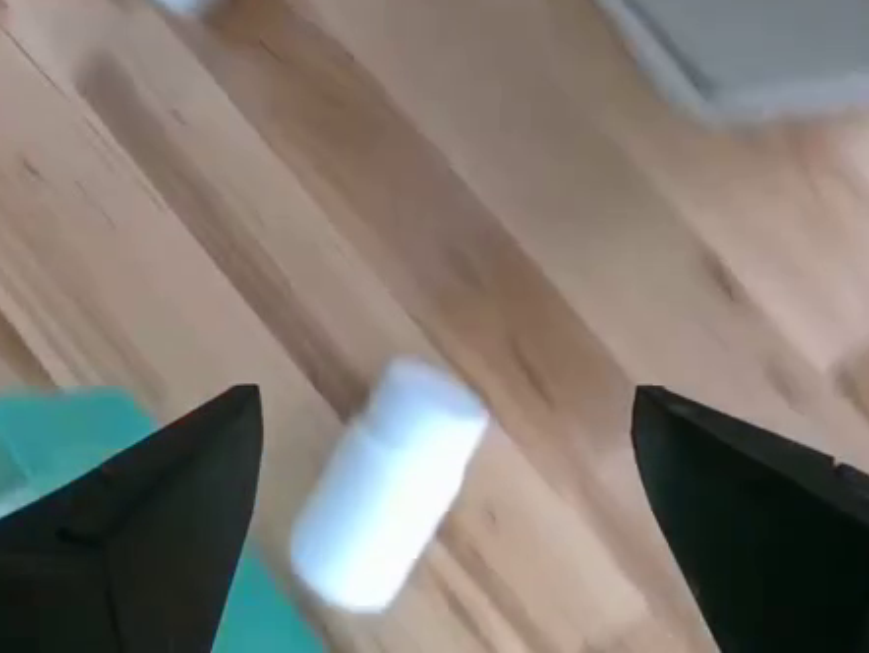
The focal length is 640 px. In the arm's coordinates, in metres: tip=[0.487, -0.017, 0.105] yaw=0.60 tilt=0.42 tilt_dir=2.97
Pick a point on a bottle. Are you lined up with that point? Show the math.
Bottle: at (378, 504)
Spot straight below the gripper: (527, 333)
Error right in the image ≈ -0.038 m
Error up in the image ≈ -0.048 m
Image right, in the arm's axes = (cos(yaw), sin(yaw)) = (cos(0.60), sin(0.60)) = (0.825, 0.565)
Image up, in the arm's axes = (-sin(yaw), cos(yaw)) = (-0.565, 0.825)
Move = error right · image right + error up · image up = -0.038 · (0.825, 0.565) + (-0.048) · (-0.565, 0.825) = (-0.004, -0.061) m
Goal = tip + move = (0.487, -0.017) + (-0.004, -0.061) = (0.483, -0.078) m
Distance to move = √((-0.004)² + (-0.061)²) = 0.061 m
Lined up (within 0.02 m)? 0.061 ≥ 0.02, so no
